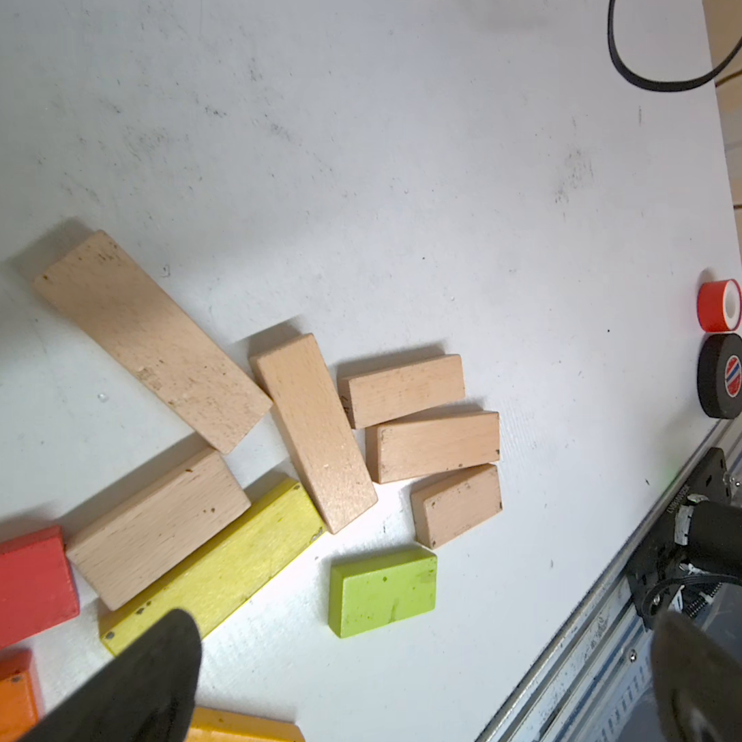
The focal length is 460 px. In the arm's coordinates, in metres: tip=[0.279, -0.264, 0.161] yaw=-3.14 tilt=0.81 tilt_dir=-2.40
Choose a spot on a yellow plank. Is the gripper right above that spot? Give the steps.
Yellow plank: pixel (207, 586)
Going straight down, the gripper lands at: (242, 512)
Gap right in the image ≈ -0.013 m
Gap up in the image ≈ -0.027 m
Image right, in the arm's axes = (cos(yaw), sin(yaw)) = (cos(-3.14), sin(-3.14)) = (-1.000, -0.002)
Image up, in the arm's axes = (-sin(yaw), cos(yaw)) = (0.002, -1.000)
Move = gap right × image right + gap up × image up = -0.013 × (-1.000, -0.002) + (-0.027) × (0.002, -1.000) = (0.013, 0.027) m
New position = tip + move = (0.279, -0.264) + (0.013, 0.027) = (0.292, -0.237) m
Distance to move = √(0.013² + 0.027²) = 0.030 m
Lined up (within 0.02 m)? 0.030 ≥ 0.02, so no
